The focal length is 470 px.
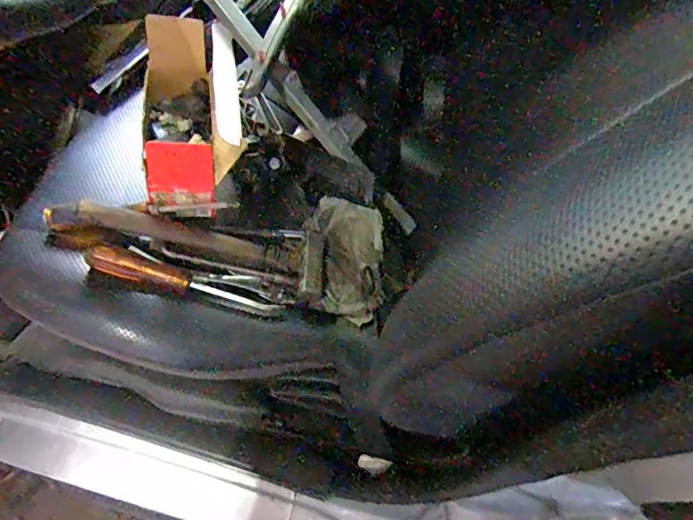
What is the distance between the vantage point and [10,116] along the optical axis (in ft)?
1.76

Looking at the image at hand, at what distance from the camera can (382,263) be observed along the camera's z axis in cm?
56.0

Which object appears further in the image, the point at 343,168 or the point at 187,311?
the point at 343,168

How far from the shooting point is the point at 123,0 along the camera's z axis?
2.046 feet

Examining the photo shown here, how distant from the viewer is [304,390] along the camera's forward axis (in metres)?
0.55

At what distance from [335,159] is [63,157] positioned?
1.268 feet

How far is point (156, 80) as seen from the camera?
1.848 feet

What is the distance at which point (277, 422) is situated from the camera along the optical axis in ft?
1.89

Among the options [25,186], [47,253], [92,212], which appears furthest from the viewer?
[25,186]

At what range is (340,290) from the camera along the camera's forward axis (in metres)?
0.54

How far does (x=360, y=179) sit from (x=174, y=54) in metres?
0.26

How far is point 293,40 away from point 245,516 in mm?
575

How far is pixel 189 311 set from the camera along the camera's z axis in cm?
51.6

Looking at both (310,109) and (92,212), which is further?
(310,109)

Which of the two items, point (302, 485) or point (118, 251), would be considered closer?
point (118, 251)

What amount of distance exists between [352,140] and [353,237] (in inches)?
5.03

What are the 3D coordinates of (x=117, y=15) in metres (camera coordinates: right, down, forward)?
(-0.302, -0.323, 0.625)

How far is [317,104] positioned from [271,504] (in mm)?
495

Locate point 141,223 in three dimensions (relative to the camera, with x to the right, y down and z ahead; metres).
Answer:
(-0.228, -0.041, 0.528)

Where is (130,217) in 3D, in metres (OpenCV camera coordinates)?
(-0.236, -0.046, 0.518)

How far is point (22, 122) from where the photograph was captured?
1.835 feet

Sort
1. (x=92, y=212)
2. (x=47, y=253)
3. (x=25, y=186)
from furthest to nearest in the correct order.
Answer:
(x=25, y=186) > (x=47, y=253) > (x=92, y=212)

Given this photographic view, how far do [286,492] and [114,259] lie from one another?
34.4 centimetres
